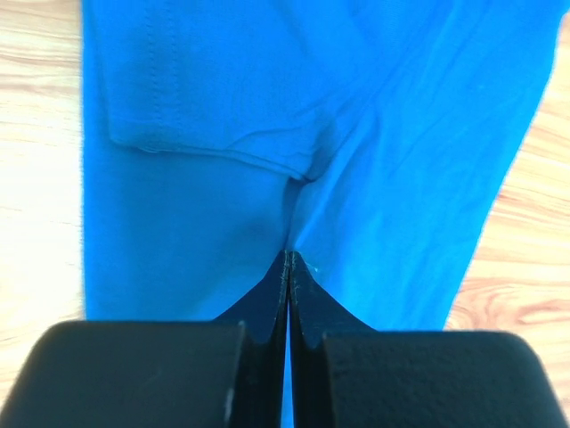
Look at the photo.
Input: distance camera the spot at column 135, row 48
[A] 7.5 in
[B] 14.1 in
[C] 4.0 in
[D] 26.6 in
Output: C
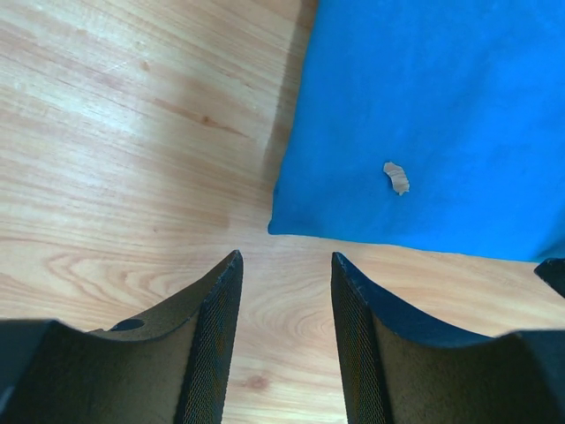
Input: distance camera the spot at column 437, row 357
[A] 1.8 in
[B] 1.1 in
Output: A
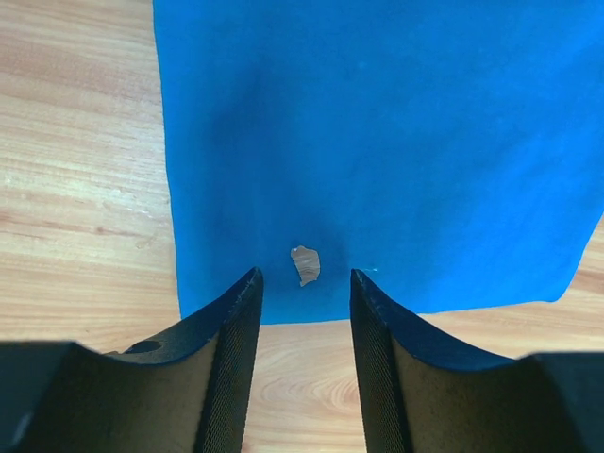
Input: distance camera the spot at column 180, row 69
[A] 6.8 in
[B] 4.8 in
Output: B
